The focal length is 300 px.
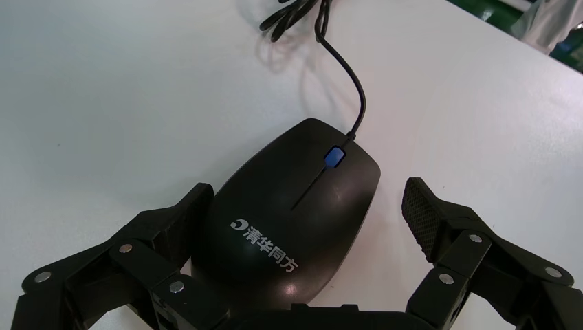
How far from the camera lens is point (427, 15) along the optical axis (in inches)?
10.51

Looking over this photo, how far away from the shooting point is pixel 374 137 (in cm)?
20.0

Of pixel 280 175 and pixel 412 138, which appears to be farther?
pixel 412 138

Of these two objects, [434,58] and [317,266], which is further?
[434,58]

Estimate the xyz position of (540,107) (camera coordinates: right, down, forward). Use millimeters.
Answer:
(208, -51, 249)

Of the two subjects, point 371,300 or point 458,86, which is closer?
point 371,300

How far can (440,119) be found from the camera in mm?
219

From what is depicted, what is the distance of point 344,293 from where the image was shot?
0.514 feet

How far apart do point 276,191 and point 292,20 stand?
15.2cm

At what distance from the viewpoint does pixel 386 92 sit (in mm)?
219

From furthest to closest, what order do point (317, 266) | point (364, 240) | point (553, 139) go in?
point (553, 139), point (364, 240), point (317, 266)

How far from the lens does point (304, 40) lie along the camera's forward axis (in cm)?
22.3

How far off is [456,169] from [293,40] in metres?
0.147

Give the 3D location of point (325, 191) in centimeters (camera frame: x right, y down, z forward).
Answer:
(1.4, 1.0, 13.3)

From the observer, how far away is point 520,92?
25.1cm

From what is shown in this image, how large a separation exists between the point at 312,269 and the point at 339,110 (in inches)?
4.67

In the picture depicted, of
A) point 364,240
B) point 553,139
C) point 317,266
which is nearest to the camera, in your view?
point 317,266

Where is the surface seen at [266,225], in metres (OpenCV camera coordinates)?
(-0.011, 0.023, 0.121)

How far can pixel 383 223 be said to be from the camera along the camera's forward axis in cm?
17.7

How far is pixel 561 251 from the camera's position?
196 mm

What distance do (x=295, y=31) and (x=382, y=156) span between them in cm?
11.5

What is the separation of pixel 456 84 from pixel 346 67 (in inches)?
3.75

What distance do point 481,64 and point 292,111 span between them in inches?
7.12
